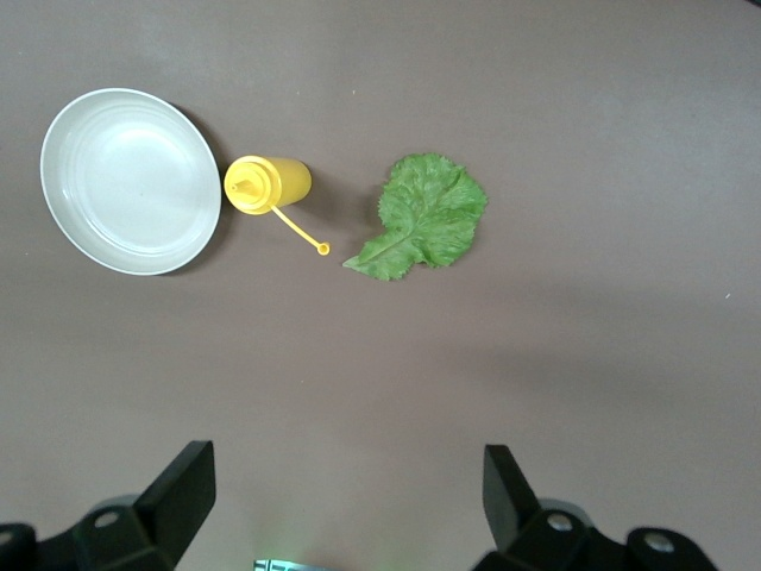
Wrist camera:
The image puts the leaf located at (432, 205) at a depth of 20 inches.
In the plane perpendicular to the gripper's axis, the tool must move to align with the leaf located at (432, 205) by 3 inches right and 4 inches up.
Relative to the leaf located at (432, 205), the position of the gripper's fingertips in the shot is lower.
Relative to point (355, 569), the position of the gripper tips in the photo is higher.
